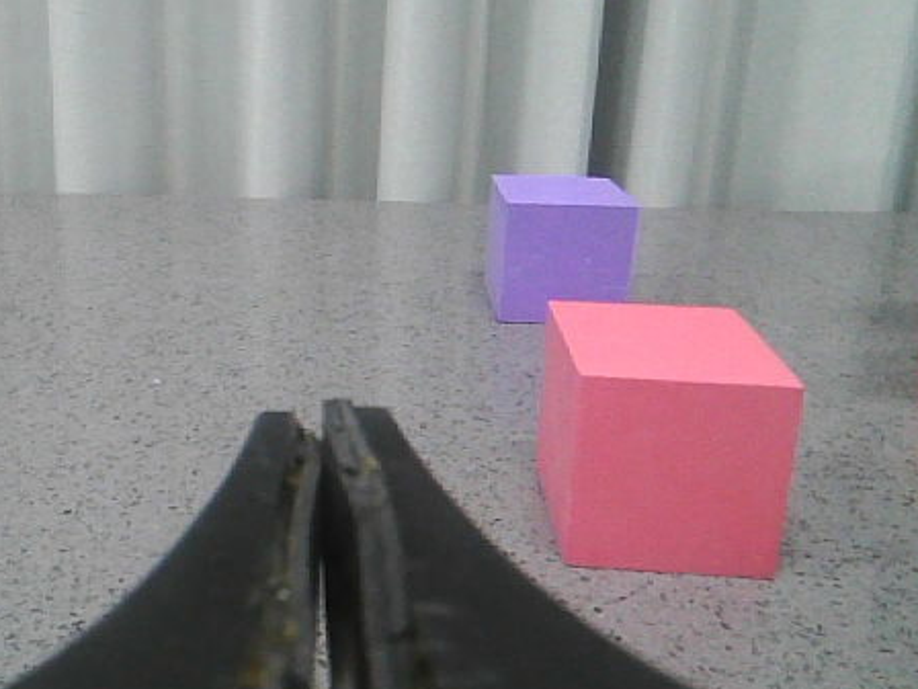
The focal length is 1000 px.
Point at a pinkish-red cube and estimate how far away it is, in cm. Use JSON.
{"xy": [673, 411], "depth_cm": 27.7}
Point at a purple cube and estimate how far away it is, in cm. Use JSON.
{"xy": [564, 232], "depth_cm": 46.9}
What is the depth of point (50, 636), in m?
0.259
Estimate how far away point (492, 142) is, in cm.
73.1
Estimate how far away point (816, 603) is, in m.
0.279
